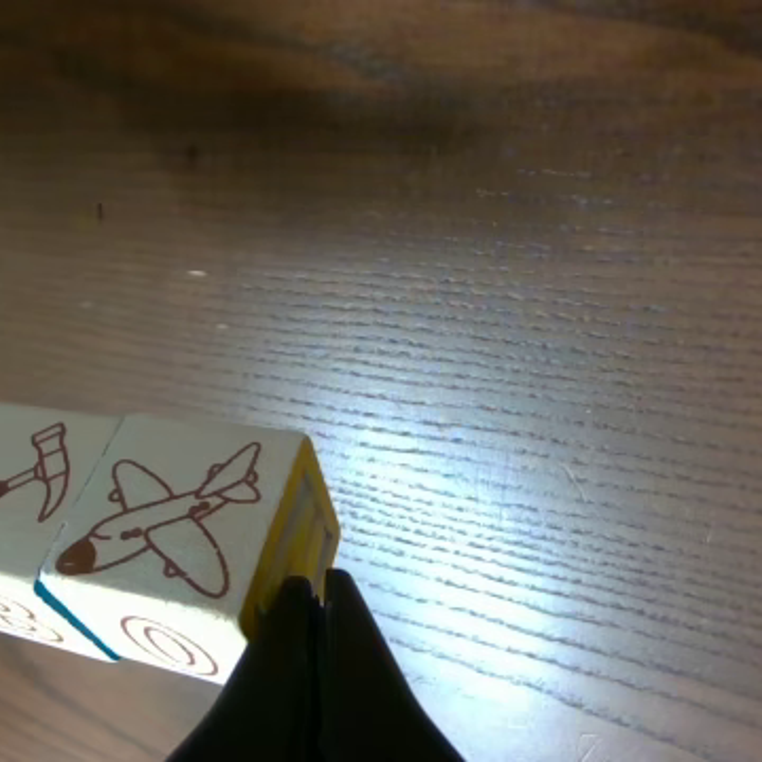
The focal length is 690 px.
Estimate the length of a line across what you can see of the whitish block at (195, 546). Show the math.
Physical size ≈ 4.0 cm
Endpoints: (129, 657), (265, 431)
Size in pixels = √((265 - 129)² + (657 - 431)²) = 264 px
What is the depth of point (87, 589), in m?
0.090
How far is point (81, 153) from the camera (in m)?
0.210
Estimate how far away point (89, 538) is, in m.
0.095
